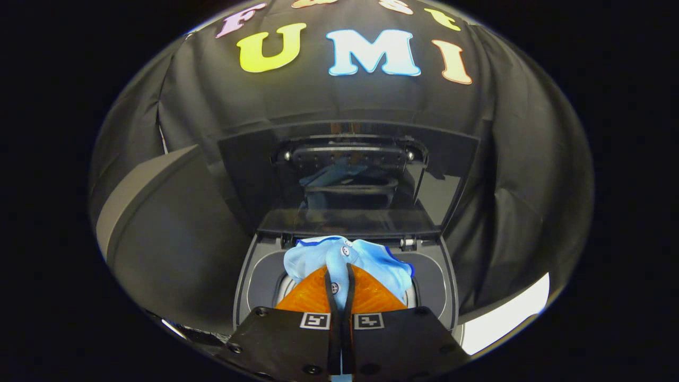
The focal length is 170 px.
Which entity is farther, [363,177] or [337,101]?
[337,101]

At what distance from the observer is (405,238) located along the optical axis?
29.6cm

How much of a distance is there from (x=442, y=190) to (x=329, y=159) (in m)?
0.166

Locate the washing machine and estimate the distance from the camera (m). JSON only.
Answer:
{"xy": [432, 281], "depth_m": 0.235}

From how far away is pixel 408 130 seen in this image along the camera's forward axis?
0.559 ft

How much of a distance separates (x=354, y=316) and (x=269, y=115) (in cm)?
77.5

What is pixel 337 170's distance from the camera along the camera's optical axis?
0.689 ft

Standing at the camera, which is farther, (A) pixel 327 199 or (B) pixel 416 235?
(B) pixel 416 235

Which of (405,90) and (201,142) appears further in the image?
(201,142)

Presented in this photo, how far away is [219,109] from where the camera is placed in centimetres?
51.4

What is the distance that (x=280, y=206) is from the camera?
0.258 m

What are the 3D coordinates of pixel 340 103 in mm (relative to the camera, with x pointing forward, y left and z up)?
(581, 15, 423)

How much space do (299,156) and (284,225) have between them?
152mm

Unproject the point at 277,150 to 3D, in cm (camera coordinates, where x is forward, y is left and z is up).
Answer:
(19.6, 8.2, 6.8)

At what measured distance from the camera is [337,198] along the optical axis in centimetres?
24.3

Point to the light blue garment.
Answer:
(350,259)

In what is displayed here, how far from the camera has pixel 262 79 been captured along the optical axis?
1.596 feet

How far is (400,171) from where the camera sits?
0.207 metres

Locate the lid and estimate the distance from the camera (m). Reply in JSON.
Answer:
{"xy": [350, 174], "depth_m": 0.214}

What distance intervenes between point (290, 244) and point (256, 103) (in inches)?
26.27
